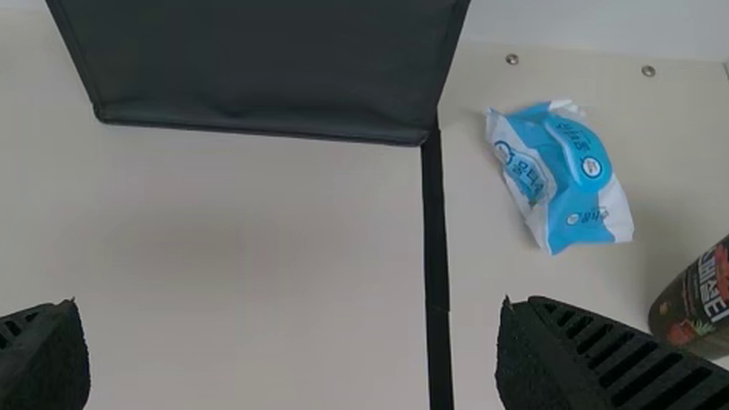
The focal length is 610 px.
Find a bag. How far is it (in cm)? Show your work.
Pixel: (309, 23)
Edges: (59, 26), (461, 26)
Size in pixels = 461 − 59 = 402 px
Actual size ≈ 29.3 cm
Depth = focal length × actual size / size in pixels = 610 × 29.3 / 402 = 44.5 cm
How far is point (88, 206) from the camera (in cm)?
48.8
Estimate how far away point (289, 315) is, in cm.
46.1
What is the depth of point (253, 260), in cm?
47.9
